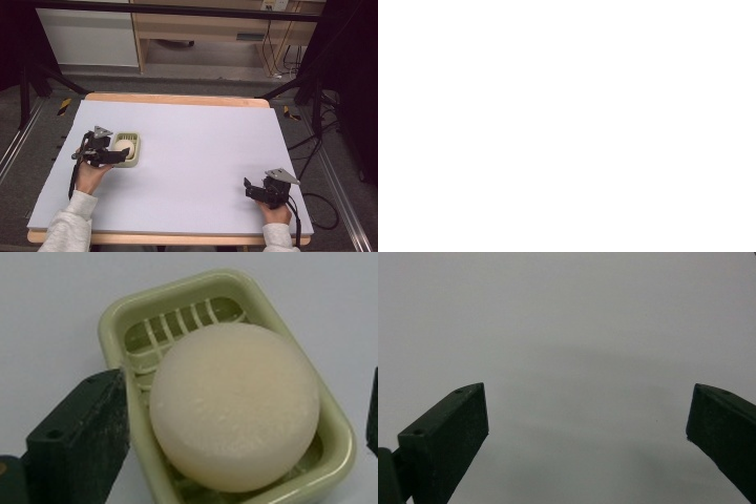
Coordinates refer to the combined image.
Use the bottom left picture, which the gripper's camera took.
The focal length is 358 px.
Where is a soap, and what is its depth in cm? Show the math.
Pixel: (234, 404)
Opposite edges: (199, 326), (271, 481)
Span in the image = √((271 − 199)² + (481 − 326)²) = 171 px
Actual span ≈ 6.8 cm
Distance from the camera = focal length × actual span / span in the image = 358 × 6.8 / 171 = 14.2 cm
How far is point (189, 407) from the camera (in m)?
0.130
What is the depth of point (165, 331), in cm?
19.0
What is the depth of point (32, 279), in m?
0.231
